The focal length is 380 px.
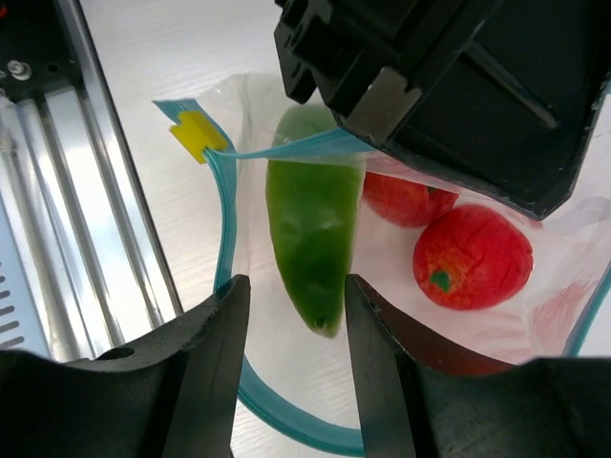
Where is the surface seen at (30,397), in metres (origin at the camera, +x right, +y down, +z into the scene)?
(-0.025, 0.015, 0.034)

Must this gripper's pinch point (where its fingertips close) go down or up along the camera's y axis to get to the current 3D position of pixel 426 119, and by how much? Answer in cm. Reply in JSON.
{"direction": "up", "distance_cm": 4.5}

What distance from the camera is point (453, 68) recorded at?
0.253 ft

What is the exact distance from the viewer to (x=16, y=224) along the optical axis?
0.265 m

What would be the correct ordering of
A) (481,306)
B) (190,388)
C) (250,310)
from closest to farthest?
(190,388), (481,306), (250,310)

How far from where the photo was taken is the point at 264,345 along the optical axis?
265mm

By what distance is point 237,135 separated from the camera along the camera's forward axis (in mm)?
276

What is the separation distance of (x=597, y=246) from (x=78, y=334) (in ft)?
1.263

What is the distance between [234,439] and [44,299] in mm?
167

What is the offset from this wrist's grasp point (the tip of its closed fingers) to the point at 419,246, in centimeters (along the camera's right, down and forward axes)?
(7.8, -1.1, 9.4)

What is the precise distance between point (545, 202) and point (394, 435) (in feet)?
0.277

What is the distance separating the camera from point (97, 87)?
27.9cm

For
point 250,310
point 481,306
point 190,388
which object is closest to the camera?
point 190,388

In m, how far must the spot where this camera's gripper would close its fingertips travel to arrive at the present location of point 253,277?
0.127

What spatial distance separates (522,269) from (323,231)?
0.460 ft

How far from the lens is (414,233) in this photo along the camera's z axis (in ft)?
0.900

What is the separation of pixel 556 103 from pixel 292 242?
0.103 m

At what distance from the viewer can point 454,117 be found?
85mm

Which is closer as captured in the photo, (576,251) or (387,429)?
(387,429)

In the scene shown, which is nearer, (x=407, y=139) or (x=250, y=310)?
(x=407, y=139)

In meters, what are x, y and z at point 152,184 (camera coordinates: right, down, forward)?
(-0.113, -0.035, 0.274)

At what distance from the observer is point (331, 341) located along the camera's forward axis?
267 millimetres

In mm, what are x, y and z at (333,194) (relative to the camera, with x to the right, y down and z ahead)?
(12, -16, 157)

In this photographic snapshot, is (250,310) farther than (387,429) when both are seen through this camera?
Yes

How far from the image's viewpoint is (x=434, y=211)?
23.6 cm

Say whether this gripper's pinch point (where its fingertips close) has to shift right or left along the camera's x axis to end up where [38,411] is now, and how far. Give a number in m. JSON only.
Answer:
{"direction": "left", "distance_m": 0.022}

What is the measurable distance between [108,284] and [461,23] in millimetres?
273
